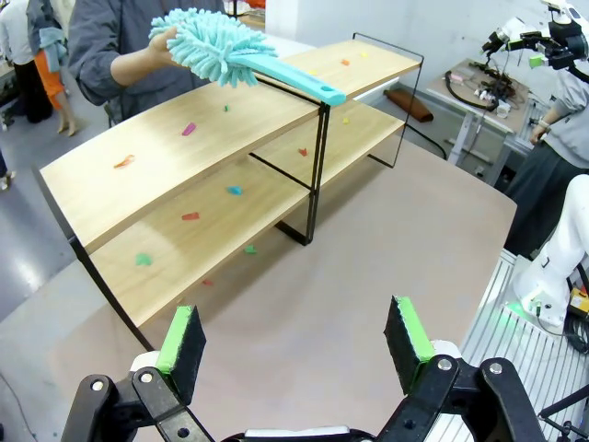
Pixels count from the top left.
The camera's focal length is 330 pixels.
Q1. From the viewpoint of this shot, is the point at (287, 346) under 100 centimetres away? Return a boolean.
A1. true

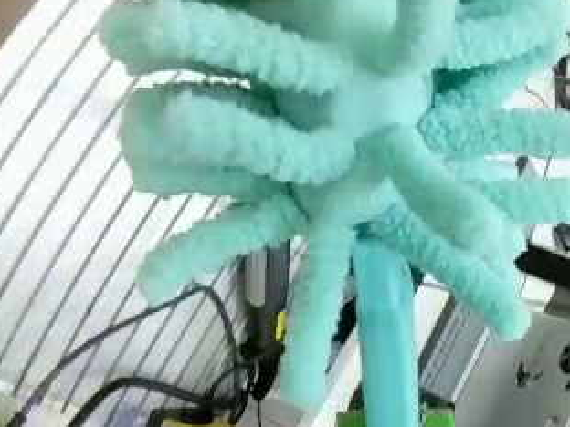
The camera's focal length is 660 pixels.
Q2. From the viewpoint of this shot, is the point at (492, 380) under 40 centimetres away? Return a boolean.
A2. false

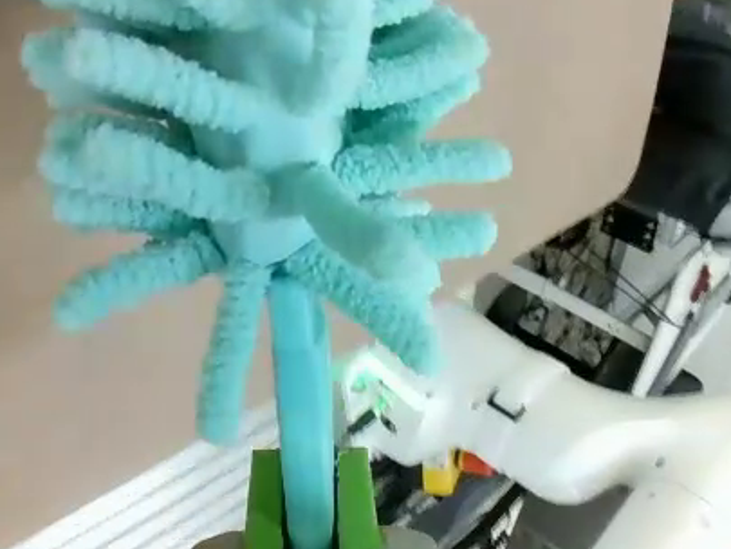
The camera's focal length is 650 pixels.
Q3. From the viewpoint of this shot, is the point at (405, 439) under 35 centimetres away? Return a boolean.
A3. false

